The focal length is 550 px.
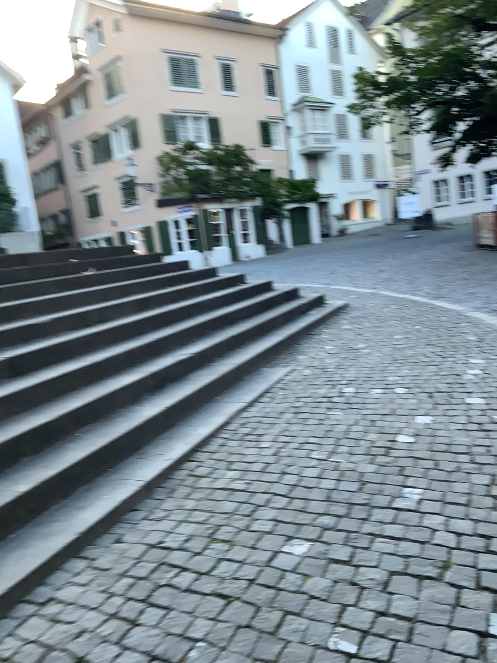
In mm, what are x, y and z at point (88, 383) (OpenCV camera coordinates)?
(-1104, 409, 3822)

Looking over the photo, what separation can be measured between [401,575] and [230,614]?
63 centimetres

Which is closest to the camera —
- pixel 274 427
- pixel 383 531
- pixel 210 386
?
pixel 383 531

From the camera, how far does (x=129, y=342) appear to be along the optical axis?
4691mm

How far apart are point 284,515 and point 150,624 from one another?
2.62 feet

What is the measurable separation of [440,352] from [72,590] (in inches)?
145

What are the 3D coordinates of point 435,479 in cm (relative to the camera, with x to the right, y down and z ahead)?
(90, 75, 266)

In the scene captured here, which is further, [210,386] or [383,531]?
[210,386]

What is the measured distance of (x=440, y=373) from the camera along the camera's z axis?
14.1 ft

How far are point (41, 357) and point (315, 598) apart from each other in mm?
2821

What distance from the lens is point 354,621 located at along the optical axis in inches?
70.1

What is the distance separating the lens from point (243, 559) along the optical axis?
2.18m

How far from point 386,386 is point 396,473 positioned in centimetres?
146

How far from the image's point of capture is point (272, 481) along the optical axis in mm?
2830

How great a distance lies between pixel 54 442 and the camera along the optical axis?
10.2ft

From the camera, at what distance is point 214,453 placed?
3252mm

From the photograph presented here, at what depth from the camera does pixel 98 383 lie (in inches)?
151

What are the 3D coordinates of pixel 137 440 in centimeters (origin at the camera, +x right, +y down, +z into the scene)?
(-67, 70, 335)

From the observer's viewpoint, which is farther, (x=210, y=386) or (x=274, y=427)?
(x=210, y=386)

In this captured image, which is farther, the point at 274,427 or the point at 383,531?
the point at 274,427

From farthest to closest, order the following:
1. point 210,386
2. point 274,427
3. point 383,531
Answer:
point 210,386 > point 274,427 > point 383,531

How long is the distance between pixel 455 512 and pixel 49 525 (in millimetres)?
1792

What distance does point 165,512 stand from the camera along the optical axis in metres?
2.63
